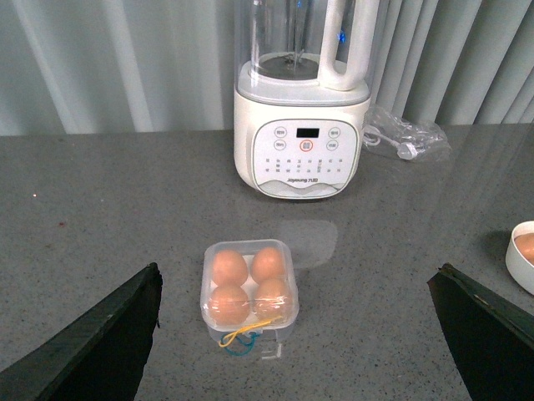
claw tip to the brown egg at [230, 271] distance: 10.4 in
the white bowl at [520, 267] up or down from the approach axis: down
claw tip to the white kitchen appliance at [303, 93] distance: 15.7 in
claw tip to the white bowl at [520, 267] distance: 17.2 in
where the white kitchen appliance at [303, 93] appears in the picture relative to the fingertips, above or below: above
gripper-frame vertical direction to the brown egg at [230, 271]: down
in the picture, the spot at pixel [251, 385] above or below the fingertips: below
